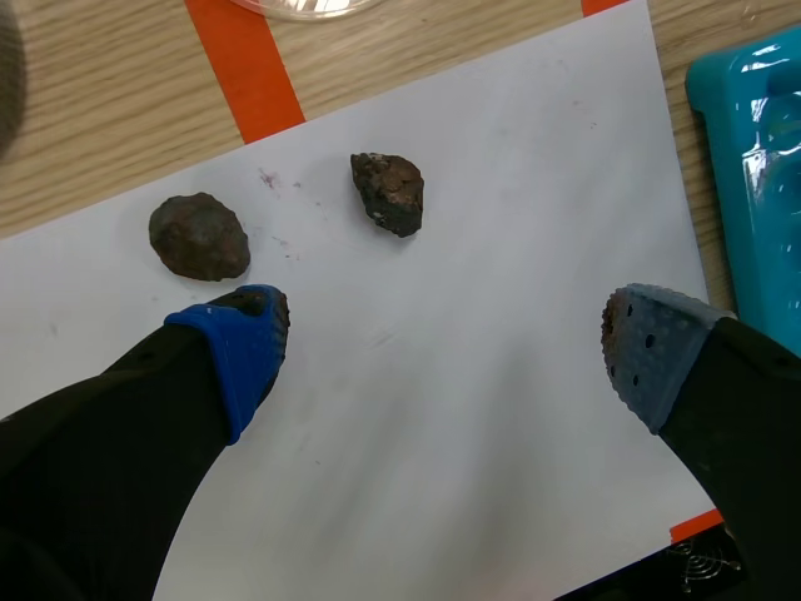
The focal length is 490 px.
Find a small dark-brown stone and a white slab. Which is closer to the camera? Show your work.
Small dark-brown stone: at (198, 238), depth ≈ 13.7 cm
White slab: at (443, 447), depth ≈ 18.4 cm
Depths: 13.7 < 18.4
Answer: small dark-brown stone
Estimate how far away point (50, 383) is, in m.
0.158
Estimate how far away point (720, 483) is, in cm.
8.5
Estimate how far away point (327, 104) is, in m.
0.154
